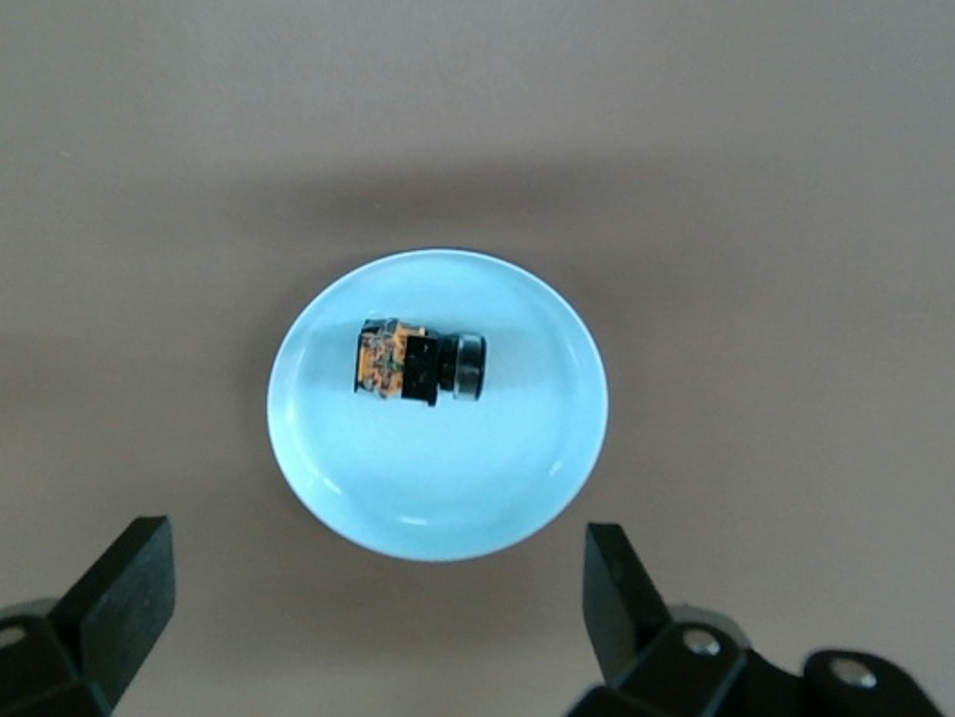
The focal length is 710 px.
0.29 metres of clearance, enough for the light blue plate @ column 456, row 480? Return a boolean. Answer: True
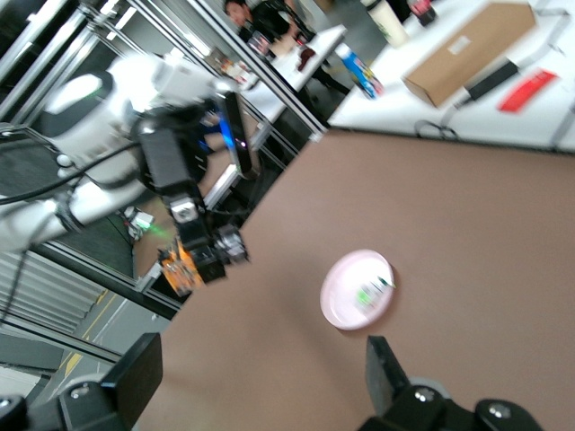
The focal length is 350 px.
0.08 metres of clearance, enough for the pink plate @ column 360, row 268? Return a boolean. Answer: False
